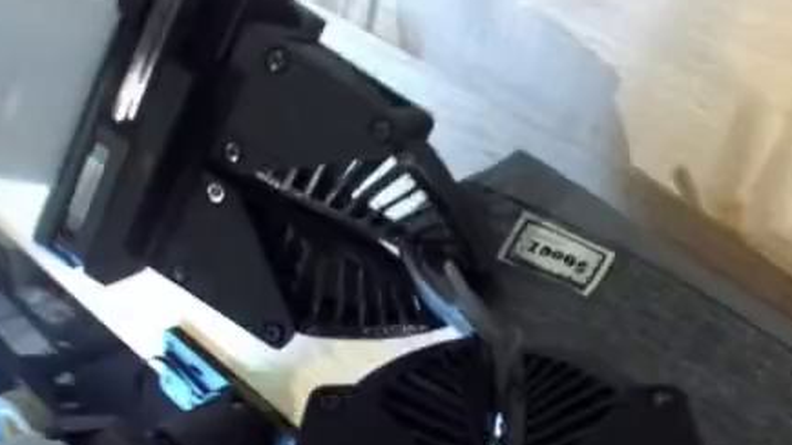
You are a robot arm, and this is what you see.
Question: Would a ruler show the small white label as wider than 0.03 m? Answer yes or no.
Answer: No.

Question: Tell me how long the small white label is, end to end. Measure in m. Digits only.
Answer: 0.035

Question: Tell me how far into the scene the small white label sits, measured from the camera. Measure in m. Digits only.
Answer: 0.230

